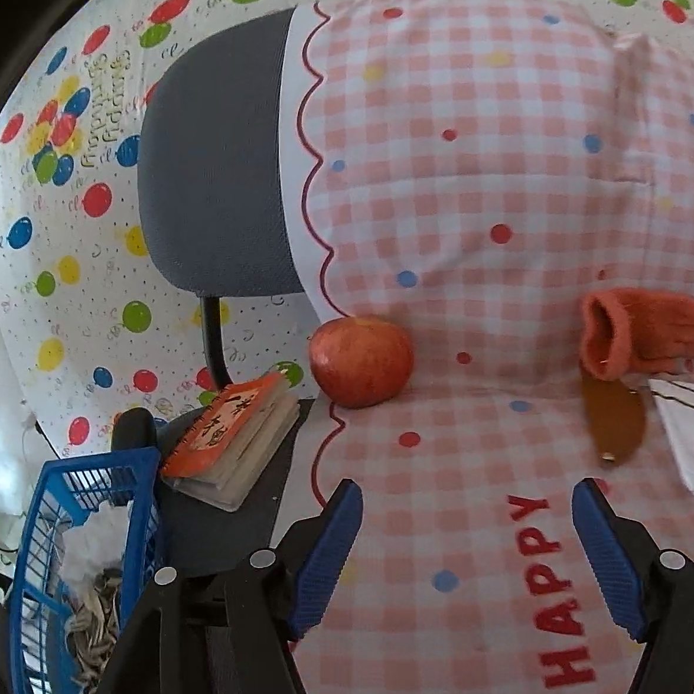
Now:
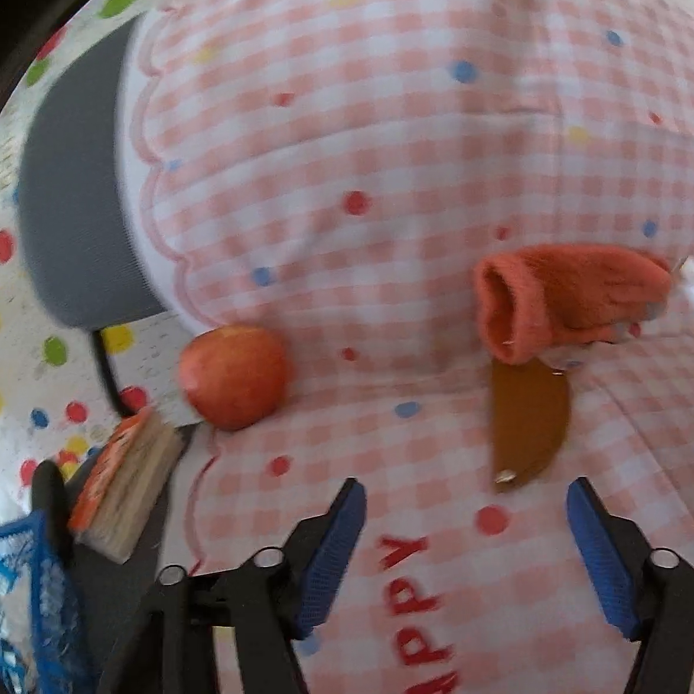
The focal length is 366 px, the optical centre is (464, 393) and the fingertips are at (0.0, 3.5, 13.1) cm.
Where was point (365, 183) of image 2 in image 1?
[510, 219]
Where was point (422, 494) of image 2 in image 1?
[540, 467]
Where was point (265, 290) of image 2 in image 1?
[404, 291]
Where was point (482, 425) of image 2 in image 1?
[582, 422]
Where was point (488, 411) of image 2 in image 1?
[585, 413]
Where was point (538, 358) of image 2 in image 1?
[620, 379]
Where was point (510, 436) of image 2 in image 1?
[605, 431]
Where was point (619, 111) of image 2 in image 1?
out of view
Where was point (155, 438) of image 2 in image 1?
[278, 403]
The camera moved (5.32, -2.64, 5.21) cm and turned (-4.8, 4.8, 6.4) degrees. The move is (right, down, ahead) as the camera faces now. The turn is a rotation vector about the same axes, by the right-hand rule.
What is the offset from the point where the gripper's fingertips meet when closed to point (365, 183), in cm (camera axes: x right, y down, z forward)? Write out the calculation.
Same point in image 1: (510, 219)
Lens distortion: too large to triangulate
Depth ≈ 17.4 cm
Right of the camera ≈ -5.6 cm
Down from the camera ≈ -11.7 cm
Offset = (right, down, depth) − fingertips = (-5.6, -11.7, 17.4) − (0.0, 3.5, 13.1) = (-5.6, -15.2, 4.3) cm
Between the fingers? no
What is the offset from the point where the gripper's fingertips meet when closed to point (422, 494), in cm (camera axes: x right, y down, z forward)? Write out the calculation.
Same point in image 1: (540, 467)
Lens distortion: small
With the camera's turn undone = (540, 467) rotated by (4.8, -4.8, -6.4) degrees = (514, 428)
Shift in x = 514 − 422 = 92 px
Pixels from centre = 514 − 464 = 50 px
Depth = (focal length × move right − pixels from centre × move ahead) ÷ shift = (366 × 5.32 − 50 × 5.21) ÷ 92 = (1947.12 − 260.5) ÷ 92 = 1686.62 ÷ 92 = 18.3 cm
Right of the camera ≈ -2.2 cm
Down from the camera ≈ 5.2 cm
Offset = (right, down, depth) − fingertips = (-2.2, 5.2, 18.3) − (0.0, 3.5, 13.1) = (-2.2, 1.7, 5.2) cm
Between the fingers? no
